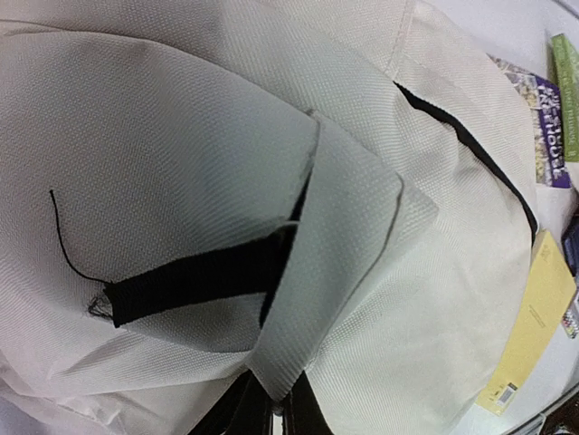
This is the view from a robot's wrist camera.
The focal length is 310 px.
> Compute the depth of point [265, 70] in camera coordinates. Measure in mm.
141 mm.
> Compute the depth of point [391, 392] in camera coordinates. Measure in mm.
151 mm.
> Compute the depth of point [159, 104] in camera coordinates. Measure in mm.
121 mm.
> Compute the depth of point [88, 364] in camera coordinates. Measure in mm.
121 mm.
